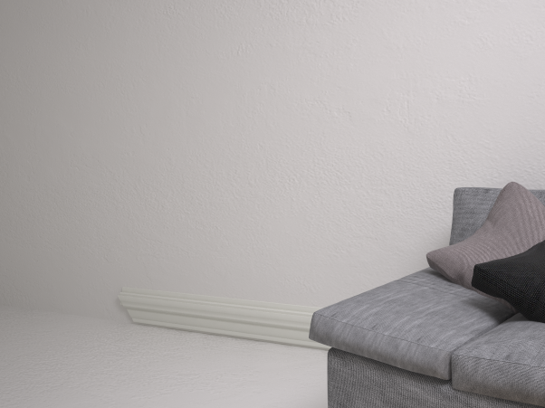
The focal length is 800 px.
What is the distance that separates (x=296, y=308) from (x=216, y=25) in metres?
1.35

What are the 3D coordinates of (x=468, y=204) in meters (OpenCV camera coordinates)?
(0.68, 0.00, 2.76)

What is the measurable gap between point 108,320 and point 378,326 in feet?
8.53

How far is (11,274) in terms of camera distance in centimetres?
489

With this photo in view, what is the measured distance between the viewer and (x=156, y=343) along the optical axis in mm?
3884

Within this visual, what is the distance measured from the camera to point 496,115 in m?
2.98

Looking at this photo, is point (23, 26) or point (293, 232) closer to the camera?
point (293, 232)

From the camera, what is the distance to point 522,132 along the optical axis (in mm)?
2927

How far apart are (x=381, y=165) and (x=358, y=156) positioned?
0.12 m

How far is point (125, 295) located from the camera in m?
4.28

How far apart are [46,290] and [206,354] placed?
1464 mm

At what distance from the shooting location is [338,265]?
349cm

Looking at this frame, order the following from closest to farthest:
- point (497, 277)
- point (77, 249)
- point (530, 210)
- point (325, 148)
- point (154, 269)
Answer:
point (497, 277) < point (530, 210) < point (325, 148) < point (154, 269) < point (77, 249)

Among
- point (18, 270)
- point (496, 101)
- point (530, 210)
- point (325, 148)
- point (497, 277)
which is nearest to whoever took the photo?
point (497, 277)

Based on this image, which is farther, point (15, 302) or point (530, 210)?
point (15, 302)

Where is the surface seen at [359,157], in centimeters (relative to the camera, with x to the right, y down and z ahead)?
(37, -19, 337)

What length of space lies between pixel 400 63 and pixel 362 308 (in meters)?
1.35

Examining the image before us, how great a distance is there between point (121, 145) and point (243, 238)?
88cm

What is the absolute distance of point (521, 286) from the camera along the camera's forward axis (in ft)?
6.92

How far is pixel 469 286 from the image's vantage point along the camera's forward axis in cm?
243

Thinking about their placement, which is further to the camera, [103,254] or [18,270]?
[18,270]

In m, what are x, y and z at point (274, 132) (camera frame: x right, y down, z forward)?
(0.01, -0.32, 3.62)

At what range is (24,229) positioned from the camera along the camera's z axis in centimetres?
476
